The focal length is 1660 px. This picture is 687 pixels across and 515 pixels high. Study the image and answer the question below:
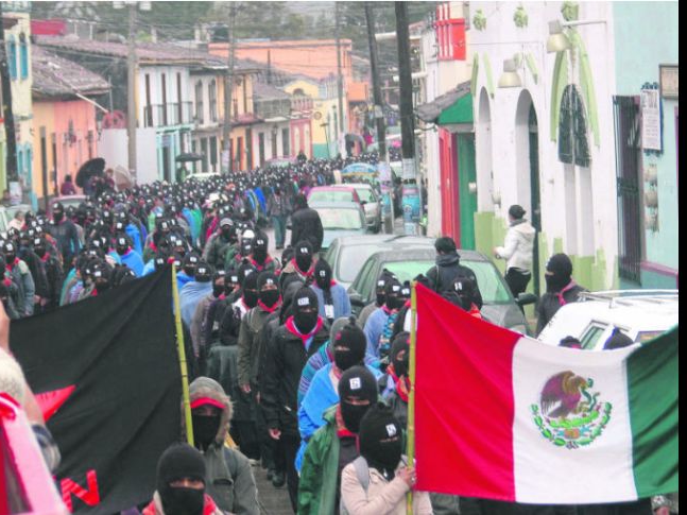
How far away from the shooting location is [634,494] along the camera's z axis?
7565 mm

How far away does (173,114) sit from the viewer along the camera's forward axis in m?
79.5

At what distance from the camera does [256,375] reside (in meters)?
12.5

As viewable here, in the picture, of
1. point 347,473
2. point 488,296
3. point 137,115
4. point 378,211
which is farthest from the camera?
point 137,115

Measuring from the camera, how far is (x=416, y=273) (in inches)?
657

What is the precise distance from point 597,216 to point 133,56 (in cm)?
3459

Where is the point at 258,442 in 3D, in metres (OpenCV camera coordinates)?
(-0.68, 1.49, 13.36)

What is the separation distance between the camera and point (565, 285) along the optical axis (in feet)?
43.0

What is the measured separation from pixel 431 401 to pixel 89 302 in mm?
1700

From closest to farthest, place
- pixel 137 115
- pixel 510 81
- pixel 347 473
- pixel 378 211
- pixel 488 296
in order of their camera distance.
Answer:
pixel 347 473 < pixel 488 296 < pixel 510 81 < pixel 378 211 < pixel 137 115

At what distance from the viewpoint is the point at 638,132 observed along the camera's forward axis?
1761 cm

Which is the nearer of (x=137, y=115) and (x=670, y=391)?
(x=670, y=391)

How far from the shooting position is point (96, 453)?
755 centimetres

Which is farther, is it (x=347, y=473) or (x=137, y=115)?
(x=137, y=115)

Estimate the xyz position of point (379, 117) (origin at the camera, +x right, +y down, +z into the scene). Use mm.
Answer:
(933, -3621, 42849)

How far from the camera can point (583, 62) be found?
19733mm

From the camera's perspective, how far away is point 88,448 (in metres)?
7.54

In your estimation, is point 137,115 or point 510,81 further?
point 137,115

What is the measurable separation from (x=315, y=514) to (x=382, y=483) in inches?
27.7

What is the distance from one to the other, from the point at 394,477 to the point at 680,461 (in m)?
1.30

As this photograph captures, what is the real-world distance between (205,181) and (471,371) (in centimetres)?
4345

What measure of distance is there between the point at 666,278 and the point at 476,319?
931 centimetres

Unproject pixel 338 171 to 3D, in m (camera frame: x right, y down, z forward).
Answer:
(-0.20, -3.18, 61.25)
